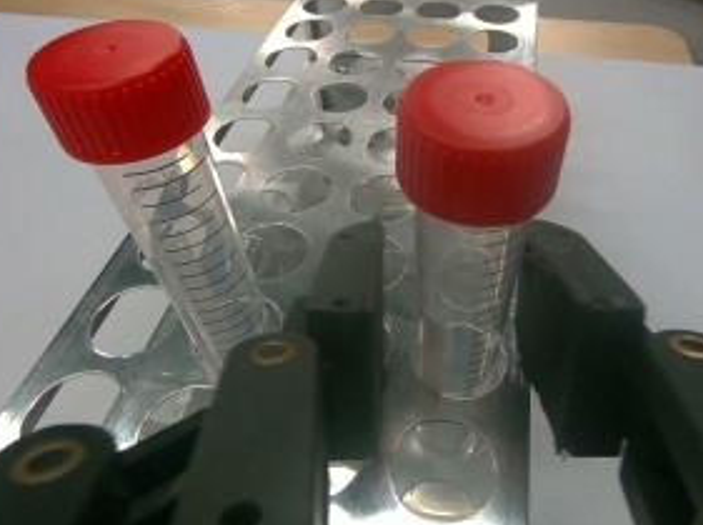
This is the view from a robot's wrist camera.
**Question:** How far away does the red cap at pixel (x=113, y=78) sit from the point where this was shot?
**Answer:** 6.8 cm.

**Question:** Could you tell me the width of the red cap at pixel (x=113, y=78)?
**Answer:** 2.0 cm.

